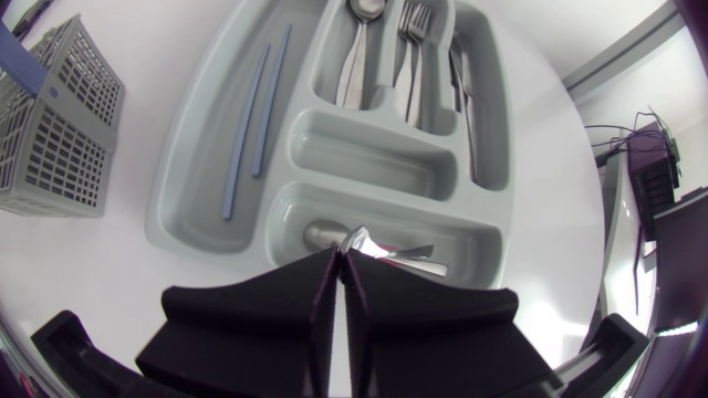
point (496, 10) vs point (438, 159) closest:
point (438, 159)
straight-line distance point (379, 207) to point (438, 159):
6.4 cm
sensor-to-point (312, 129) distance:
18.4 cm
